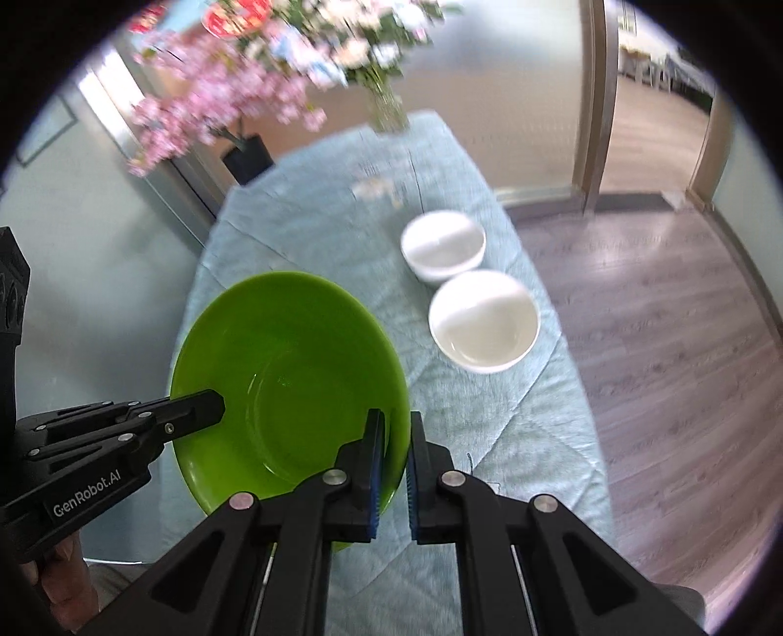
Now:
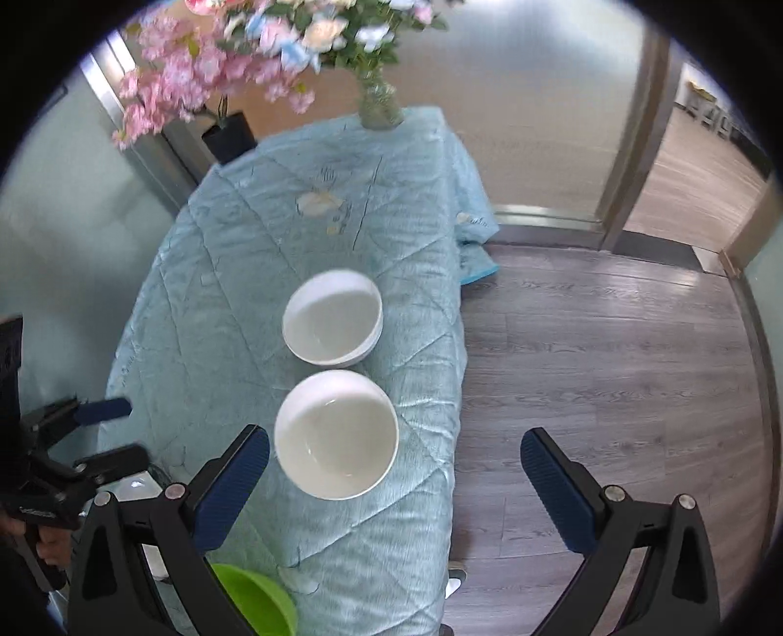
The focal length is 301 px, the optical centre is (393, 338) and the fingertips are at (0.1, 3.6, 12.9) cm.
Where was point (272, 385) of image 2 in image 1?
[394, 319]
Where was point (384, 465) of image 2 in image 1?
[530, 339]
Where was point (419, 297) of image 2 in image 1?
[493, 231]
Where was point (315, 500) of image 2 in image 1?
[473, 397]
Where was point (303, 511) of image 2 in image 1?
[463, 416]
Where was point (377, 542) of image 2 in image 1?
[539, 414]
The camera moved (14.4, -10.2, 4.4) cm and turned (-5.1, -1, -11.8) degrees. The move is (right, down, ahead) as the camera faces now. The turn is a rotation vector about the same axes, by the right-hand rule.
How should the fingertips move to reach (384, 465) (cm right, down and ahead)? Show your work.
Match in image 1: (530, 339)
Lens distortion: too large to triangulate
Estimated depth ~ 22.3 cm
Right of the camera ~ -0.8 cm
Down from the camera ~ 10.1 cm
From the fingertips = (right, down, depth) - fingertips = (-0.8, 10.1, 22.3) - (0.1, 3.6, 12.9) = (-0.9, 6.5, 9.4) cm
Between the fingers? no
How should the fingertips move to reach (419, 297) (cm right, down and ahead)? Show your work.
Match in image 1: (493, 231)
Lens distortion: too large to triangulate
Estimated depth ~ 31.8 cm
Right of the camera = (x - centre x) * depth / focal length = (419 - 393) * 31.8 / 301 = 2.7 cm
Down from the camera = (y - centre y) * depth / focal length = (297 - 338) * 31.8 / 301 = -4.3 cm
From the fingertips = (right, down, depth) - fingertips = (2.7, -4.3, 31.8) - (0.1, 3.6, 12.9) = (2.6, -7.9, 18.9) cm
Between the fingers? no
